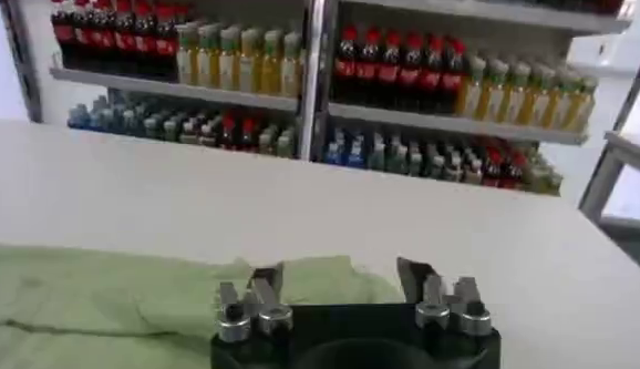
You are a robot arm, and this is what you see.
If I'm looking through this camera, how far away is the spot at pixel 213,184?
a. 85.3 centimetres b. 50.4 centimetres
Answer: b
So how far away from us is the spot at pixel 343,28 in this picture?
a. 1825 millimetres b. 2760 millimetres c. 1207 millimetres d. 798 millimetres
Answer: c
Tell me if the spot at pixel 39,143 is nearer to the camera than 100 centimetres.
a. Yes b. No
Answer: a
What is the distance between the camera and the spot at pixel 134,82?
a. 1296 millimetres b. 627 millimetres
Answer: a
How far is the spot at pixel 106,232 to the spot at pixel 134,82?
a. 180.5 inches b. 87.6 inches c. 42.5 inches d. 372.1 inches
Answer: c
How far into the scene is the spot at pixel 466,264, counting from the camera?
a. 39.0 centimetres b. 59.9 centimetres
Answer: a
